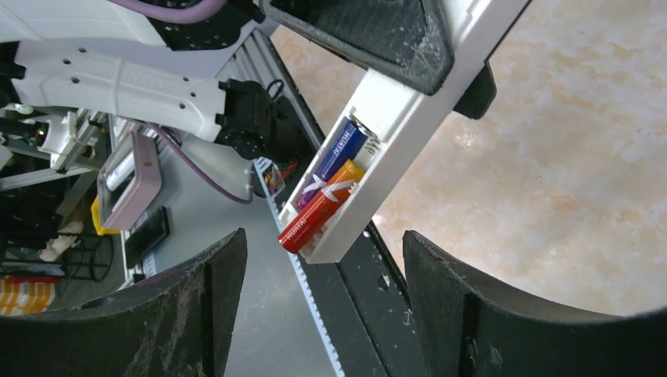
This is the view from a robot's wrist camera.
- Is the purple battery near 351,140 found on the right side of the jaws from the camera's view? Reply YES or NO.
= YES
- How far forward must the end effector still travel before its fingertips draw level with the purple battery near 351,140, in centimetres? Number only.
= 1.9
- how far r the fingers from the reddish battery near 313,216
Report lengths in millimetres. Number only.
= 20
